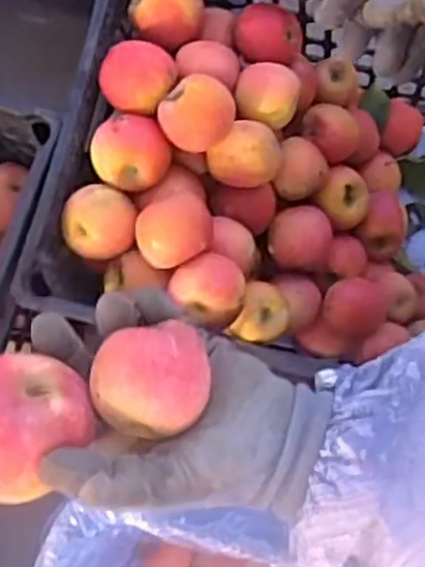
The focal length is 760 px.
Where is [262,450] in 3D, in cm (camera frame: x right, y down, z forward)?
(2.4, 7.9, 36.7)

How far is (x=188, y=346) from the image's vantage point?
0.37 metres

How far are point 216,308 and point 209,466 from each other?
285 mm

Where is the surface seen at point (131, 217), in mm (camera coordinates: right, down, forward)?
(-69, -58, 658)

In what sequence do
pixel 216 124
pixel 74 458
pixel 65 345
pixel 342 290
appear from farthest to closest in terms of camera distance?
pixel 342 290
pixel 216 124
pixel 65 345
pixel 74 458

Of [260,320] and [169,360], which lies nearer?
[169,360]

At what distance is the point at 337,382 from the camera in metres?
0.40

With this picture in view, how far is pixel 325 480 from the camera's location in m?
0.35

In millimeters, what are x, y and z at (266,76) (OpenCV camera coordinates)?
(50, -192, 689)

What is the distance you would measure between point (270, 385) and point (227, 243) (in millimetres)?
300

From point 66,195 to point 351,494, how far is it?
402 millimetres

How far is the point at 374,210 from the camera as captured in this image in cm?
79.6

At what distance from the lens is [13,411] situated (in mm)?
349

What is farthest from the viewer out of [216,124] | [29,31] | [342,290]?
[29,31]

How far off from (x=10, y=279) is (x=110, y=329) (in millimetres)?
290

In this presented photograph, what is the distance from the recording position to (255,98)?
2.215 ft

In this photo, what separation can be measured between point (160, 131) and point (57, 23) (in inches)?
16.01

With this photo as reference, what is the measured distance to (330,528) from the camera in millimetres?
350

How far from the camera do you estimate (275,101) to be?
0.68 metres

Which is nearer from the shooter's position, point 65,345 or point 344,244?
point 65,345

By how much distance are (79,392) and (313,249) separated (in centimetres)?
40.9

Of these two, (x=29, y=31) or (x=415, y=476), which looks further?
(x=29, y=31)

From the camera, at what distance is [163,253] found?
2.077 feet
